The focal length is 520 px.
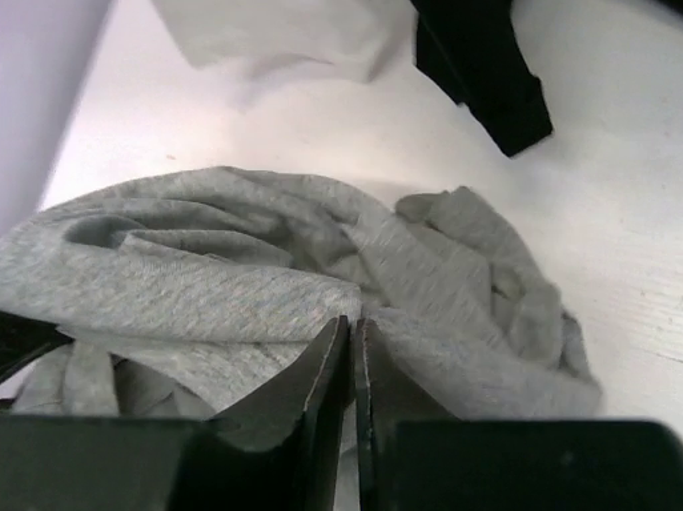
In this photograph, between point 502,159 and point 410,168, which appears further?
point 410,168

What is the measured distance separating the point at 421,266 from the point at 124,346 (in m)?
0.13

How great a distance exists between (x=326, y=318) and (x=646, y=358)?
18.8 cm

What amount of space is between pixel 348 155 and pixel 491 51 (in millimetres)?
202

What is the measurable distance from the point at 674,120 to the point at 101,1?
29.66 inches

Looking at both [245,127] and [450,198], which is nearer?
[450,198]

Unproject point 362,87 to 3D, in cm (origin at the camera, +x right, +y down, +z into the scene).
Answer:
(1.8, -13.8, 43.1)

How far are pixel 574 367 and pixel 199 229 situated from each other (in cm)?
20.3

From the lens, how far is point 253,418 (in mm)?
79

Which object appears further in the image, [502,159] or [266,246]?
[502,159]

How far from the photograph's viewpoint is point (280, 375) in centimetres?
10.0

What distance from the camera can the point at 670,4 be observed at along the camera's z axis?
29.5 cm

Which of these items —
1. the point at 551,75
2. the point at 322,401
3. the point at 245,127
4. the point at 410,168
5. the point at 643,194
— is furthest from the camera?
the point at 245,127

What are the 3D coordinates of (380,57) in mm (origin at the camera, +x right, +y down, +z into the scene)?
(31, -158, 422)

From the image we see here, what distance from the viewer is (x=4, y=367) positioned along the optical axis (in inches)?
9.16

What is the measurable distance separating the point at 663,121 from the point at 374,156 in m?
0.20

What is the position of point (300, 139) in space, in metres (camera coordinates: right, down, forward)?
(-0.035, -0.101, 0.460)

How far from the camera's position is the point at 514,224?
12.85 inches

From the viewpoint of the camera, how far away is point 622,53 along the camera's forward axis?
31.1 centimetres

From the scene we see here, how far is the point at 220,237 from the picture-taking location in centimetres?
22.8

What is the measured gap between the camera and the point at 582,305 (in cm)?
29.0

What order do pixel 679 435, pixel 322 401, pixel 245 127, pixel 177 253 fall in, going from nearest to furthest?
1. pixel 322 401
2. pixel 177 253
3. pixel 679 435
4. pixel 245 127

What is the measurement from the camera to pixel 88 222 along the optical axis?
0.755 feet
